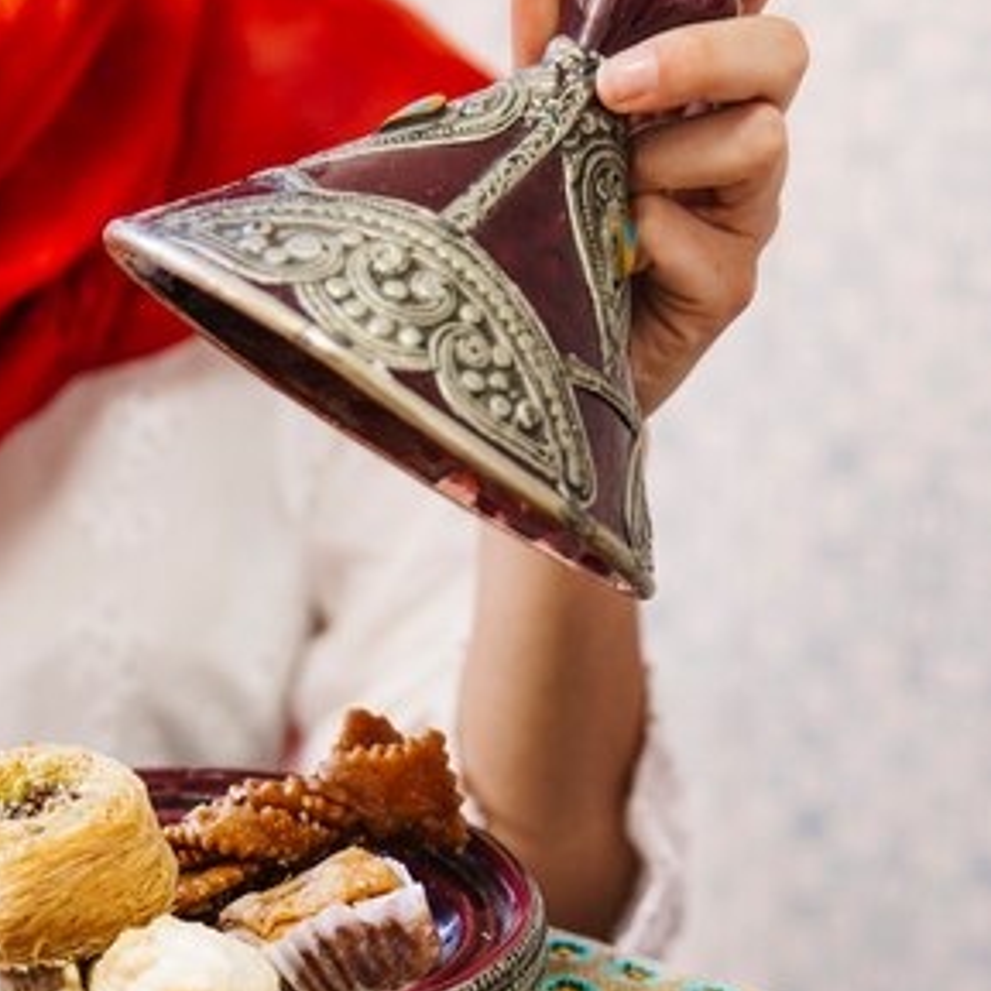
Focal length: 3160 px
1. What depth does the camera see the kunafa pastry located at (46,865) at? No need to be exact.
72 centimetres
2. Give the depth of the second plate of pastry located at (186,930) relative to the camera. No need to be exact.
72 centimetres
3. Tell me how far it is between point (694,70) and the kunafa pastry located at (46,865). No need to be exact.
23 centimetres
